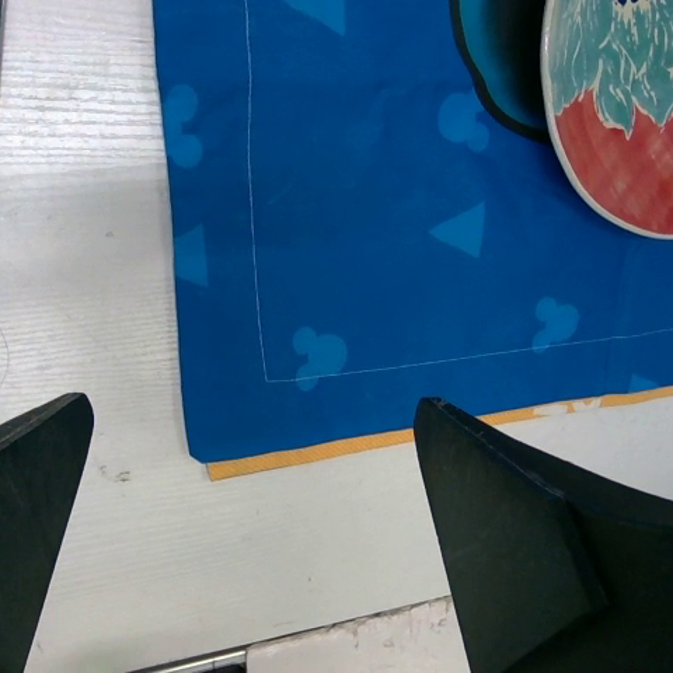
Operator: Is the end effector offset to the left relative to the plate near <633, 69>? Return JSON.
Robot: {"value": true}
Operator: Does the gripper overshoot the plate near <633, 69> with its fingertips when it advances 20 inches in its pointing direction? Return JSON.
Robot: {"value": true}
